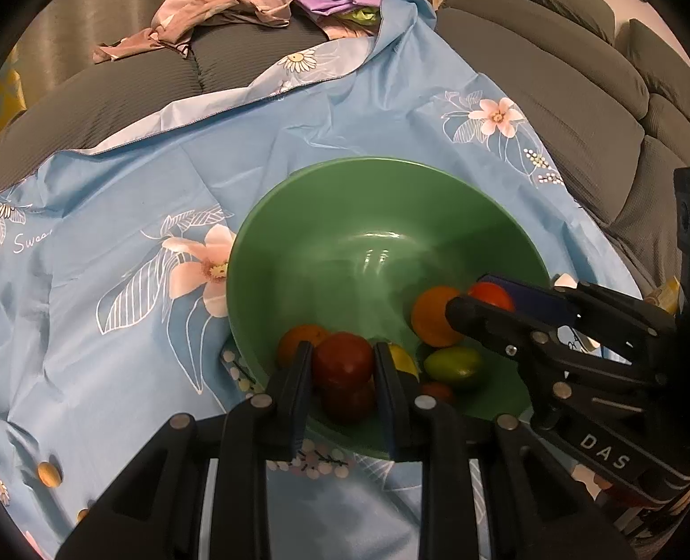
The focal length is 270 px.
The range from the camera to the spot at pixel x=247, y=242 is 147 mm.
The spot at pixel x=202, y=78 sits 320 mm from the camera.
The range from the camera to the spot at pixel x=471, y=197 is 196 mm.
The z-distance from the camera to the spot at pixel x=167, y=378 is 164 mm.
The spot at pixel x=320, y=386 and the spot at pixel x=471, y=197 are 181 mm apart.
